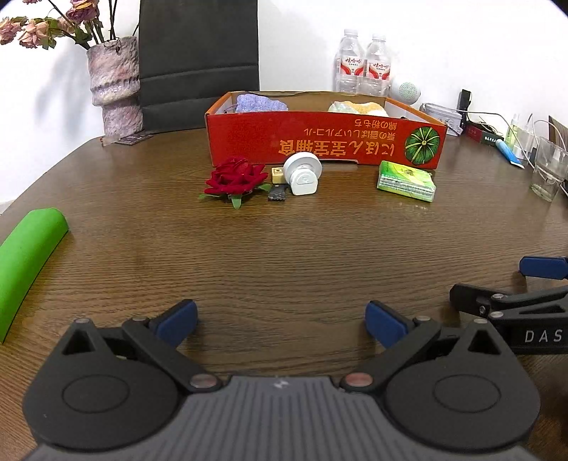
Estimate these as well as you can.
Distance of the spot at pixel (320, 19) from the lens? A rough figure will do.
Around 456 millimeters.
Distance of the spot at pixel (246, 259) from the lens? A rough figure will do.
Around 195 millimeters.
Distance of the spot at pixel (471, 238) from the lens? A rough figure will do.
Around 215 millimeters.
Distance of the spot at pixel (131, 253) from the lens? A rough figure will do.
Around 198 millimeters.
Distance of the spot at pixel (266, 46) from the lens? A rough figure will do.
Around 499 millimeters.
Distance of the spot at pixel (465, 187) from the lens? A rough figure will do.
Around 305 millimeters.
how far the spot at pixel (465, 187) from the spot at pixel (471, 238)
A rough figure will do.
Around 134 millimeters.
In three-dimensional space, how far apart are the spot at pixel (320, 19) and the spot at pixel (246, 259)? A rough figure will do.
Around 598 millimeters.
